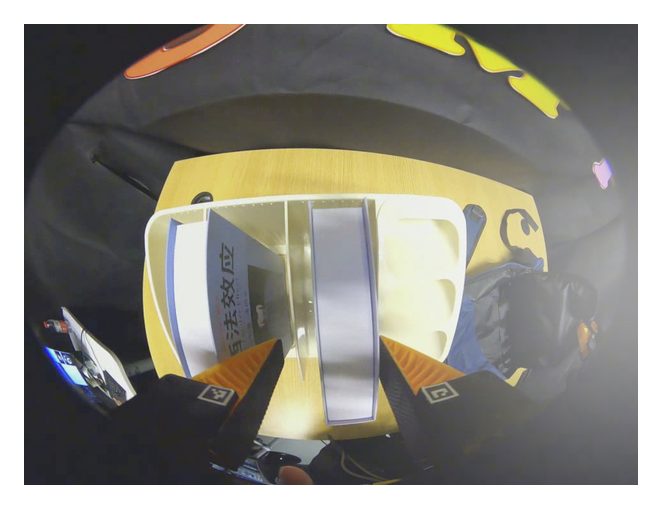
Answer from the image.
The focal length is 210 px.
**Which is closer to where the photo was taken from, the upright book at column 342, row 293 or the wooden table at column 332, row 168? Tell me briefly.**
the upright book

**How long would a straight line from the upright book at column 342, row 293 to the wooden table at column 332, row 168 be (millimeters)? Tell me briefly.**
Somewhere around 361 mm.

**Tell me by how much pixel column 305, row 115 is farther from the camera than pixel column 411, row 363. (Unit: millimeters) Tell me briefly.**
181 mm behind.

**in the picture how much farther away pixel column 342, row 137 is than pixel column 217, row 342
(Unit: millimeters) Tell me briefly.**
Close to 252 mm.

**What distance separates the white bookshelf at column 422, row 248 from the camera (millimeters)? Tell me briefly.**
It's roughly 181 mm from the lens.

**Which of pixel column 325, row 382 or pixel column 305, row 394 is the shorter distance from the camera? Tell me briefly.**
Pixel column 325, row 382 is in front.

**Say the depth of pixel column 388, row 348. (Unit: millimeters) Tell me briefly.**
Around 117 mm.

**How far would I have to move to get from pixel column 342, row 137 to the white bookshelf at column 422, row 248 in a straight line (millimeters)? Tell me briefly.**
Best guess: 319 mm.

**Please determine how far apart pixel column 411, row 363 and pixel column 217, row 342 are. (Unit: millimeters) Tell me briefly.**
About 114 mm apart.

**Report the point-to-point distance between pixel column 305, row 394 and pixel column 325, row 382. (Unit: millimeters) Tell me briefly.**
They're about 314 mm apart.

